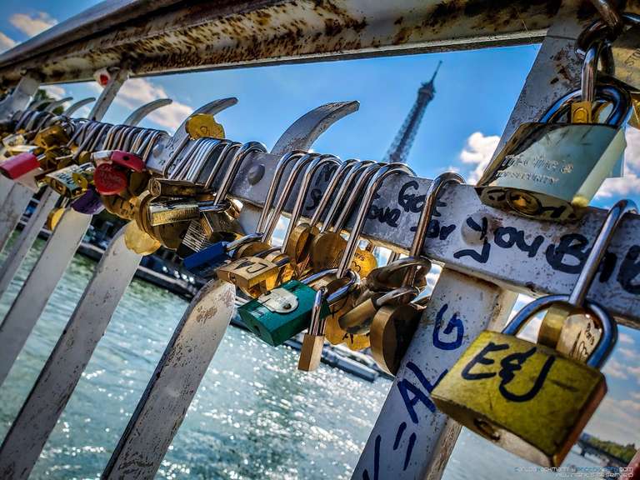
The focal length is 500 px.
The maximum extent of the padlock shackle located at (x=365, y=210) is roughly 3.2 inches.
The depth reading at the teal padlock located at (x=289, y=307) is 10.8 inches.
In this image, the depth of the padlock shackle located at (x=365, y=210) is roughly 12.6 inches.
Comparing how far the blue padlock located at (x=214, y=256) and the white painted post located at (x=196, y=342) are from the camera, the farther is the white painted post.
